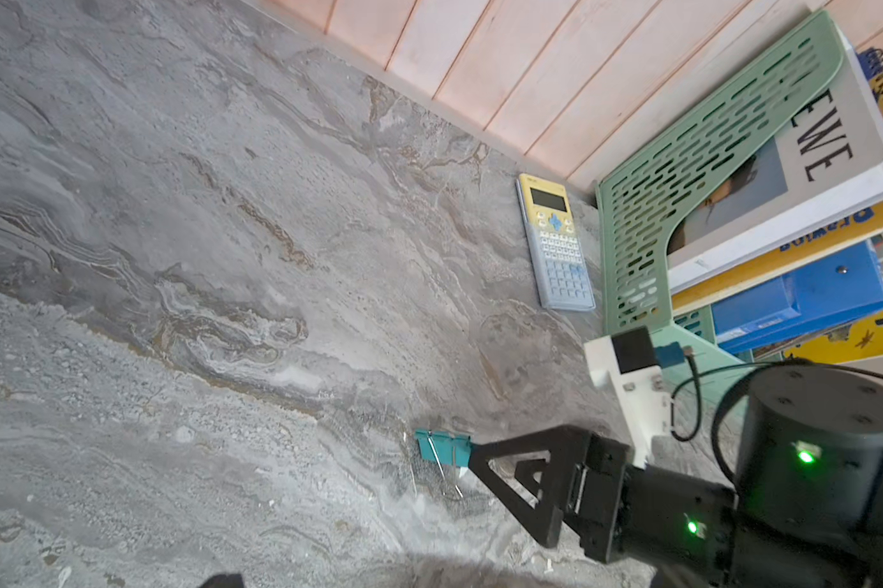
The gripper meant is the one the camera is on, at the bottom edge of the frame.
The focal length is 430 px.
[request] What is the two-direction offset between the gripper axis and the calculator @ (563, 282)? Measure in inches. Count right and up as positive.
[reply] [5.2, -3.0]
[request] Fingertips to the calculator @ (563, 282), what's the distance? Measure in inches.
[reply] 17.1
